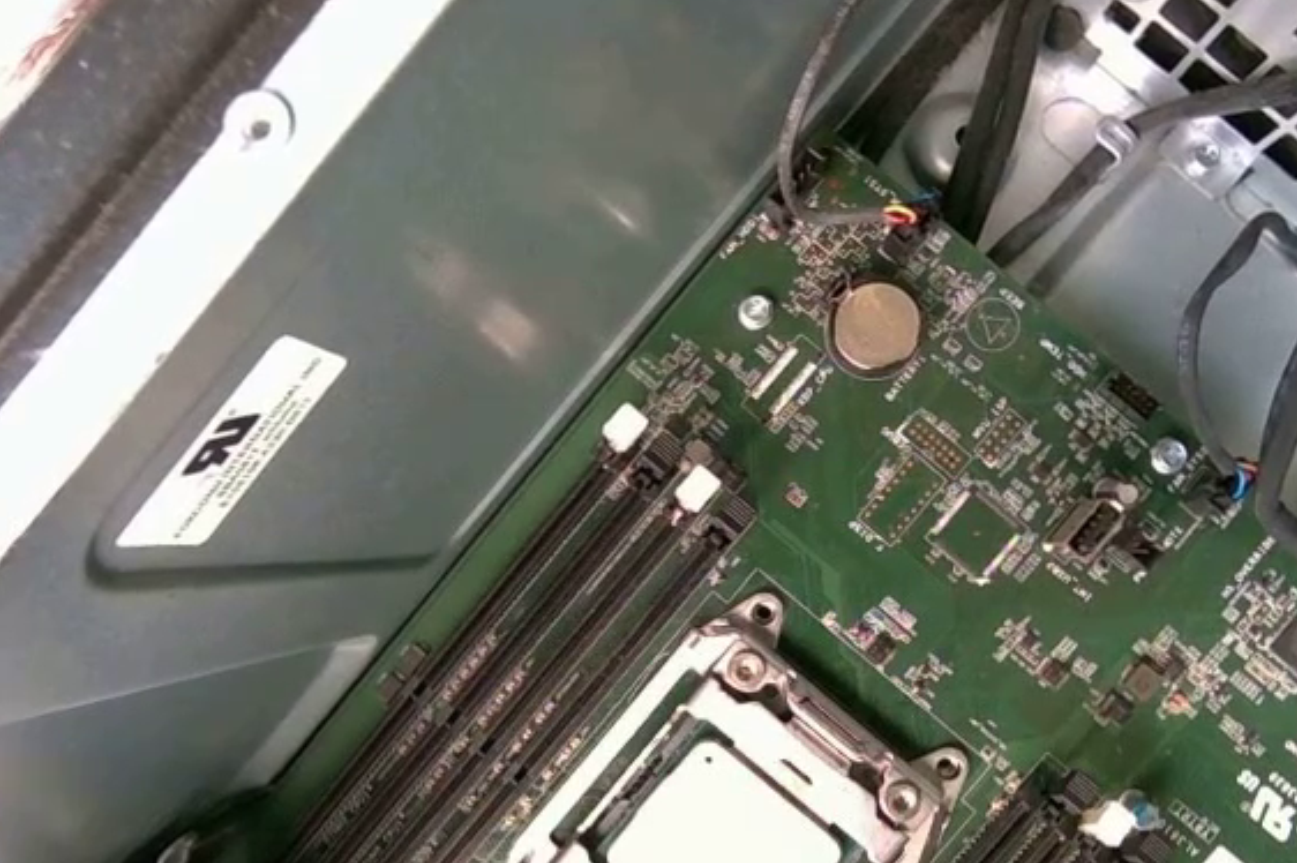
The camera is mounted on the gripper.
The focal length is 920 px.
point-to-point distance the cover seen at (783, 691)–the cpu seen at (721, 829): 34mm
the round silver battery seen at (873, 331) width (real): 20mm
